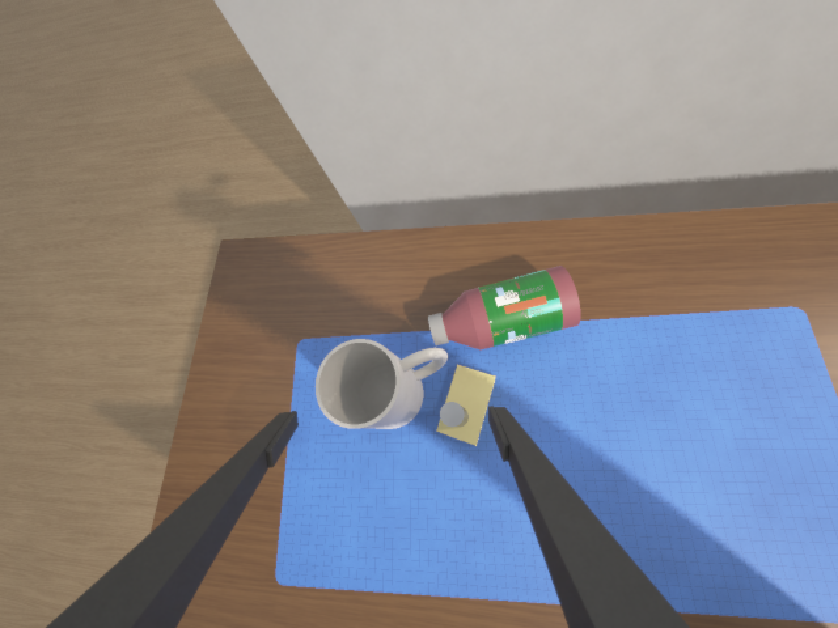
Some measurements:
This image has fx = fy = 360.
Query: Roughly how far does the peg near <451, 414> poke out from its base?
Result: About 0.057m
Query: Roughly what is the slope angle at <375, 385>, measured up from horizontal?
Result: About 0 degrees
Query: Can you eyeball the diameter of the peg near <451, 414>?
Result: About 0.019m
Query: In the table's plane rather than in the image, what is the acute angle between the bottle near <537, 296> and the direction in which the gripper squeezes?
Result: About 11 degrees
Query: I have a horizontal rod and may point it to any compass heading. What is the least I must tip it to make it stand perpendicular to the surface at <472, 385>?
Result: About 90 degrees
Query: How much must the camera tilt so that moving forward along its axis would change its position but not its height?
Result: About 69 degrees
